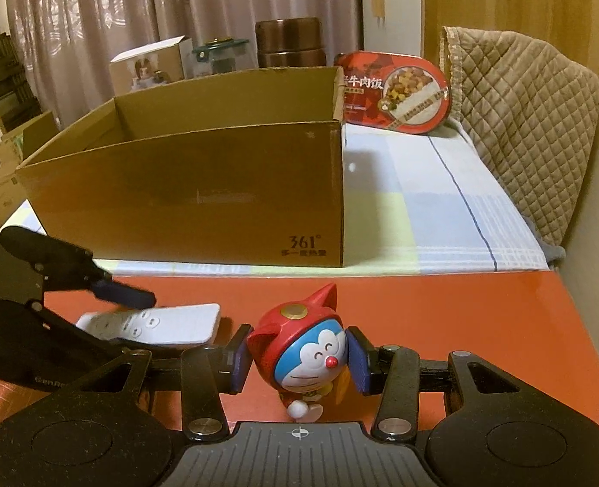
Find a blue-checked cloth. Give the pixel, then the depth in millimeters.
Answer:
(452, 216), 319 millimeters

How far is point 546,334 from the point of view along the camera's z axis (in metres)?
0.20

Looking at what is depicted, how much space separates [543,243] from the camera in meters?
0.56

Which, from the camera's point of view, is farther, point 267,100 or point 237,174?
point 267,100

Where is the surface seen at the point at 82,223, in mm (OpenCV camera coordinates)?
(-221, -22, 276)

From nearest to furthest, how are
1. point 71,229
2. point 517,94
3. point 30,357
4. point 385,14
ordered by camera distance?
1. point 30,357
2. point 71,229
3. point 517,94
4. point 385,14

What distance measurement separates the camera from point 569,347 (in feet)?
0.61

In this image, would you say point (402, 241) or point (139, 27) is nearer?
point (402, 241)

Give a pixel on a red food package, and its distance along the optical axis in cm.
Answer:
[396, 95], 46.7 cm

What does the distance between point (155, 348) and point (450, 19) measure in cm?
68.3

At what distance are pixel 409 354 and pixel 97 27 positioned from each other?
1810 millimetres

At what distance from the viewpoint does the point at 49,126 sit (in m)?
0.92

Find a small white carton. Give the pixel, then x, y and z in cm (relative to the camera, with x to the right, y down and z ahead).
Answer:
(149, 63), at (-25.1, -30.6, 44.2)

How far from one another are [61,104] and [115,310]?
1.80m

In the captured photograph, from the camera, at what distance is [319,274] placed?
27.5 centimetres

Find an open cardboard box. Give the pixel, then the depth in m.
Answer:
(197, 199), 0.241 m

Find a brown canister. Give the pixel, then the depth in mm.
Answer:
(290, 43), 431 mm

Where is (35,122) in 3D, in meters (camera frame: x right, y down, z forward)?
(-0.966, -0.455, 0.829)

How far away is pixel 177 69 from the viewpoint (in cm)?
46.1

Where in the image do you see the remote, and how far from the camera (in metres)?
(171,324), 0.221 metres

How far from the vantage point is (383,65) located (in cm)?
45.5

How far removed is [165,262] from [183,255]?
0.03m

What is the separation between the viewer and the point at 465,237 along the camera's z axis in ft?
0.96
